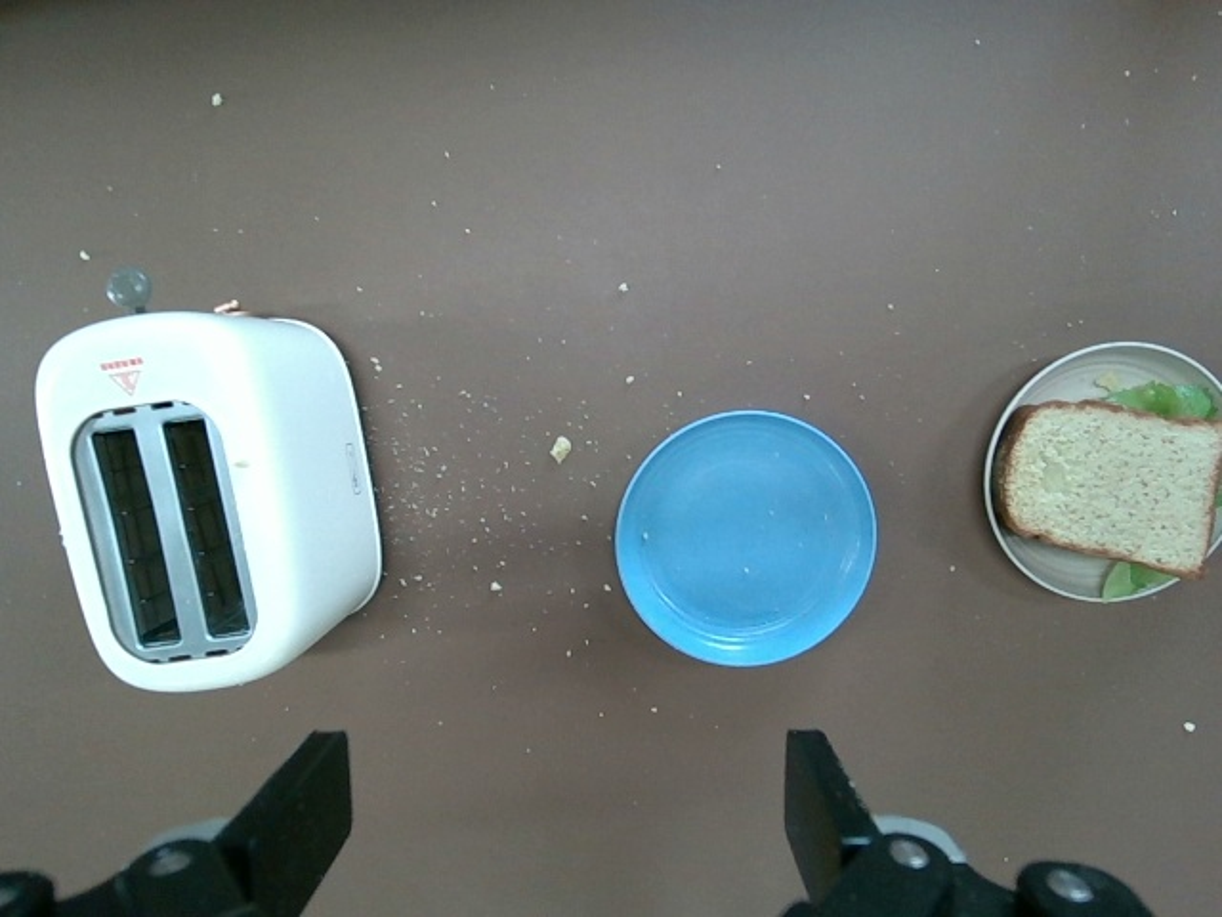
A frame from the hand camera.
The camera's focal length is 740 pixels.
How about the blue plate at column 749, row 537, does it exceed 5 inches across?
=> Yes.
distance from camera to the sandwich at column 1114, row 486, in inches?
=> 20.6 inches.
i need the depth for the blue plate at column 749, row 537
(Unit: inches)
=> 22.8 inches.
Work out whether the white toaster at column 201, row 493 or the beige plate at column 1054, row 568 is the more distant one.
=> The beige plate.
